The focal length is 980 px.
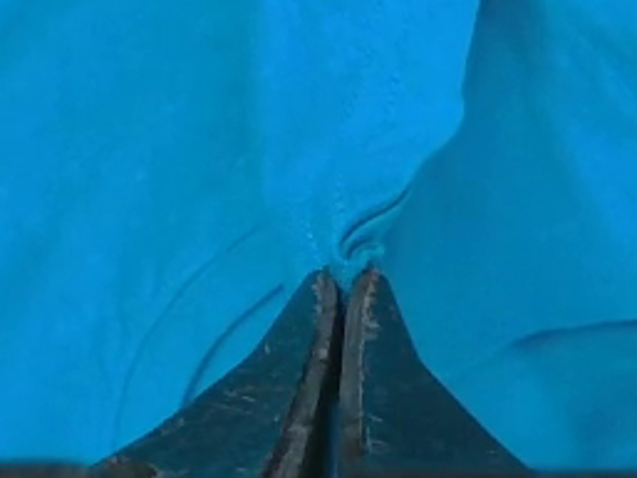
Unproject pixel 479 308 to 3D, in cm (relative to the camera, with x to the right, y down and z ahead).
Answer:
(4.1, 1.8, 24.9)

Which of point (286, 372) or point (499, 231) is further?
point (499, 231)

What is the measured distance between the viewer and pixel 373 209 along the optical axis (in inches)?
7.36

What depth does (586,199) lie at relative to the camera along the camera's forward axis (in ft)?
0.800

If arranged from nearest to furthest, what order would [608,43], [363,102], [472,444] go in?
[472,444], [363,102], [608,43]

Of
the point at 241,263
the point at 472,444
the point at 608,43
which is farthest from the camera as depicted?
the point at 241,263

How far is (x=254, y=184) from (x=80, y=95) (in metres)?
0.051

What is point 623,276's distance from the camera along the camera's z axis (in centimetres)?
24.6

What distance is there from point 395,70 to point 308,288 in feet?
0.271

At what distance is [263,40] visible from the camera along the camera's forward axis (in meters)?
0.216

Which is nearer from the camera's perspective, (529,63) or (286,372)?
(286,372)

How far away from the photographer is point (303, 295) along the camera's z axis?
0.442 ft

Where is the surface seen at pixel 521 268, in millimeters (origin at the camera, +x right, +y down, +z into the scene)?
(52, 7, 247)

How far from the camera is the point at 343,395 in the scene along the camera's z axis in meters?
0.098

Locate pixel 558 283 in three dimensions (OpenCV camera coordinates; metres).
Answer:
(0.062, 0.011, 0.247)

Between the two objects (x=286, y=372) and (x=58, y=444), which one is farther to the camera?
(x=58, y=444)

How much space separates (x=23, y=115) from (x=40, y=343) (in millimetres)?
60

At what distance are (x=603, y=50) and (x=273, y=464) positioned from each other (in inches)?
7.29

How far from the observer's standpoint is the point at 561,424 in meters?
0.255

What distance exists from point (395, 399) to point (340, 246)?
0.084 meters

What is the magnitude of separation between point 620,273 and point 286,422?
175mm

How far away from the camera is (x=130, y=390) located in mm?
262

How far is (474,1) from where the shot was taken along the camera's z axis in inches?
8.46
